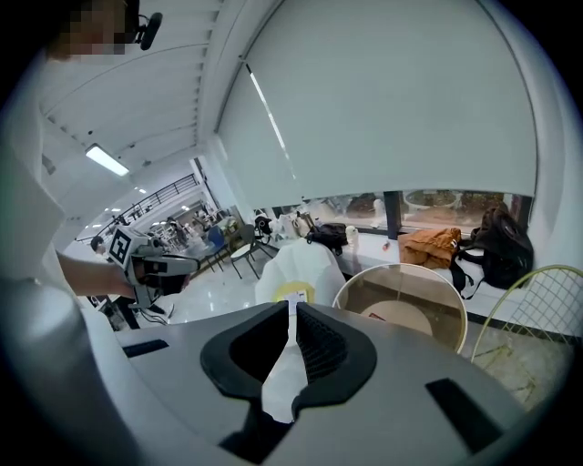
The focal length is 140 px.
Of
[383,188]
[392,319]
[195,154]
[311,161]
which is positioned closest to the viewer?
[392,319]

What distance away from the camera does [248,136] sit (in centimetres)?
159.4

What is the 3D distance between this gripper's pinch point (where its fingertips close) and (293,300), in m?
1.024

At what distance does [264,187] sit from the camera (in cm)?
195.8

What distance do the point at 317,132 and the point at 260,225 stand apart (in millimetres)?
1549

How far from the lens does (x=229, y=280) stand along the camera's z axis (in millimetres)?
2102

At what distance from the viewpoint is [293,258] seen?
122.7 cm

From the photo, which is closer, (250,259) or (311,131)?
(311,131)

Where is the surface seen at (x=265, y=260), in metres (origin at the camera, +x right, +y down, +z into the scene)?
(-0.436, 0.439, 2.252)

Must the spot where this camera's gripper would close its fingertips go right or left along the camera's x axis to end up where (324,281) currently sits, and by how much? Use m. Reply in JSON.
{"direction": "right", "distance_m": 0.222}

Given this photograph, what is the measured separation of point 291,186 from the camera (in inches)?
58.39

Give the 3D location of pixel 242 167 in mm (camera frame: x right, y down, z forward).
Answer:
(-850, -1161, 2189)

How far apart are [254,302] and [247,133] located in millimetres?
2165

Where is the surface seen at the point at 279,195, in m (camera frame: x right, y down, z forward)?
(-0.164, -0.517, 1.765)

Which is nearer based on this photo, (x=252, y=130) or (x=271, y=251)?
(x=252, y=130)

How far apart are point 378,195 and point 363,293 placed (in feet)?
3.418

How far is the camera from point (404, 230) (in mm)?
854

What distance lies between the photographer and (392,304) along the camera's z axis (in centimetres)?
68.4

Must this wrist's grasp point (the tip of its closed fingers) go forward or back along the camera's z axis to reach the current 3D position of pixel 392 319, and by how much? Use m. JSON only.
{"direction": "forward", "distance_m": 0.501}

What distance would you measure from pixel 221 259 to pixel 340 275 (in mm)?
2923

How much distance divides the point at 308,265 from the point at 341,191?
2.087 ft

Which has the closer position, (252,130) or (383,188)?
(383,188)

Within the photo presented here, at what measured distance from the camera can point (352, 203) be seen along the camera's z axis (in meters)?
1.589

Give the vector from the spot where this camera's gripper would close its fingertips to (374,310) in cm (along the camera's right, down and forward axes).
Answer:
(51.5, 41.4, 59.9)

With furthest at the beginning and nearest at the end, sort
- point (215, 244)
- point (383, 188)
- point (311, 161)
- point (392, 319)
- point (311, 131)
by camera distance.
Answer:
1. point (215, 244)
2. point (311, 161)
3. point (311, 131)
4. point (383, 188)
5. point (392, 319)

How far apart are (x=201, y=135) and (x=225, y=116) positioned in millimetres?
1077

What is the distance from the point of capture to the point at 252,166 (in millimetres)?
1897
